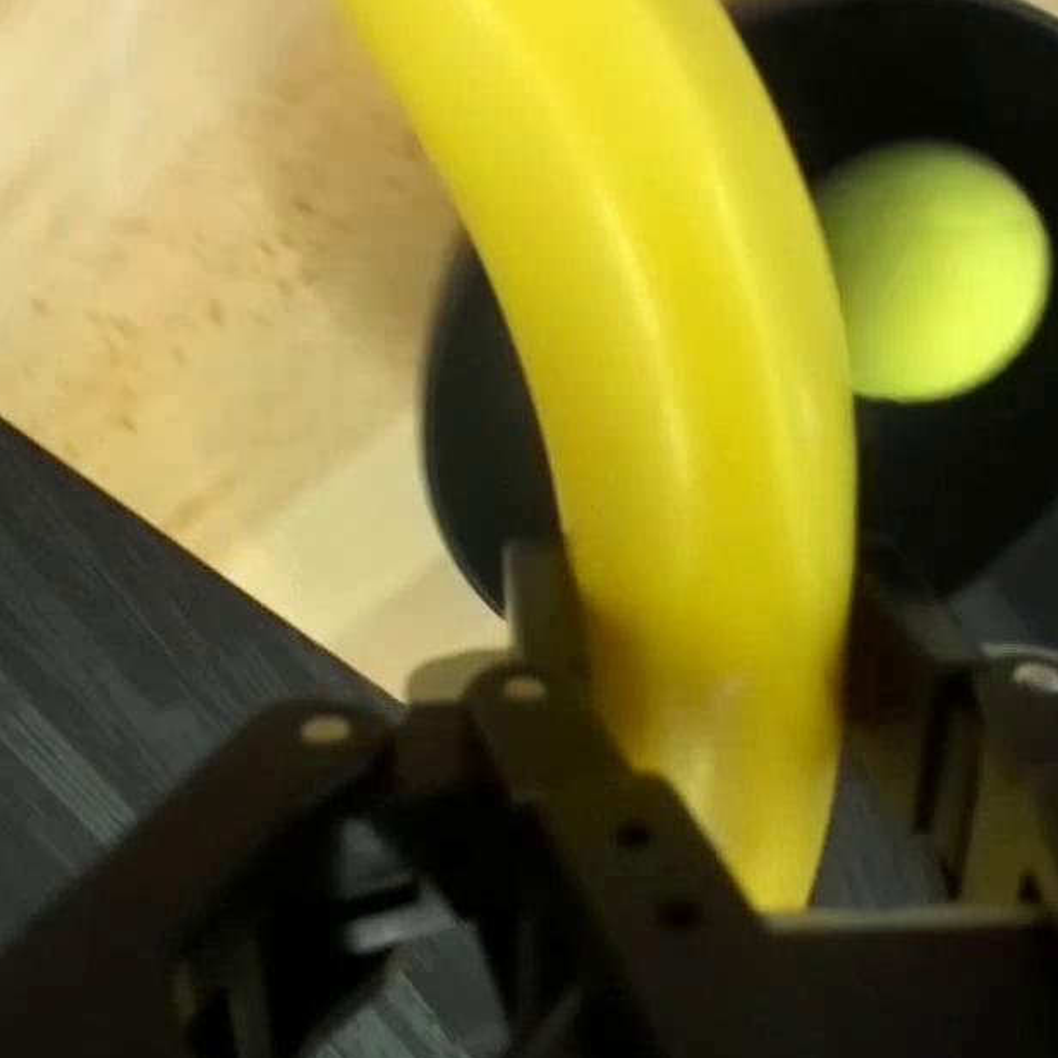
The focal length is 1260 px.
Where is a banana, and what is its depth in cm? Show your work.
Pixel: (660, 315)
Edges: (545, 445), (844, 333)
Apparent size = √((844 − 545)² + (445 − 333)²) = 319 px
True size ≈ 3.6 cm
Distance from the camera = focal length × true size / apparent size = 1260 × 3.6 / 319 = 14.2 cm
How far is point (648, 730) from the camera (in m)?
0.15
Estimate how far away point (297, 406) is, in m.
0.32
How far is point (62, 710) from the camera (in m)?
1.34
